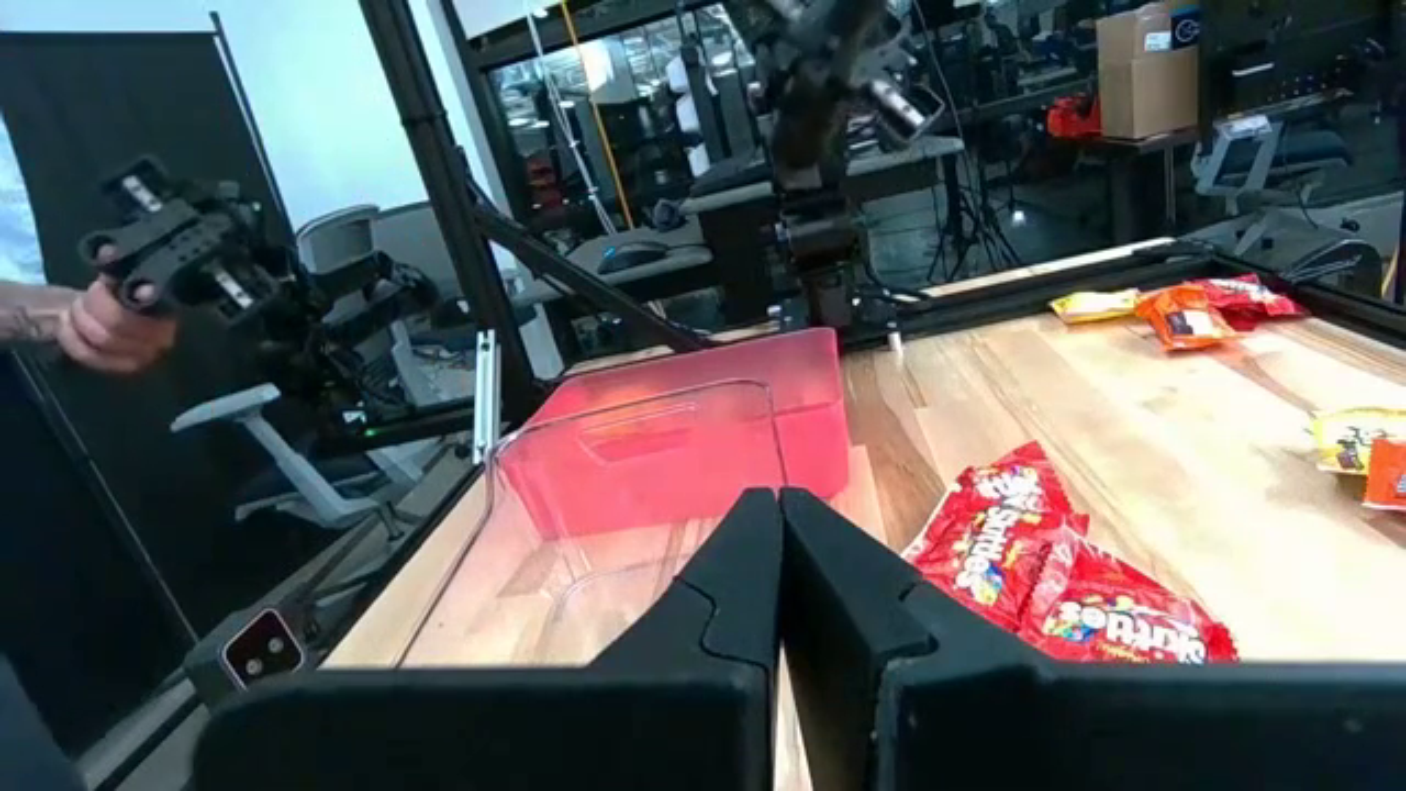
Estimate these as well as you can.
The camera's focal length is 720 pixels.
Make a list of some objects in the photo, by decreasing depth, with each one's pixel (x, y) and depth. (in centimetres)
- cardboard box: [1147, 84]; 207.8 cm
- gray office chair: [332, 493]; 172.9 cm
- yellow candy bag: [1075, 308]; 67.2 cm
- clear plastic container: [800, 370]; 61.6 cm
- red candy bag: [1244, 302]; 56.9 cm
- orange candy bag: [1183, 317]; 56.7 cm
- clear plastic container: [543, 578]; 47.8 cm
- pink plastic bin: [684, 436]; 44.7 cm
- yellow candy bag: [1345, 440]; 37.2 cm
- red candy bag: [987, 543]; 34.2 cm
- red candy bag: [1086, 605]; 29.7 cm

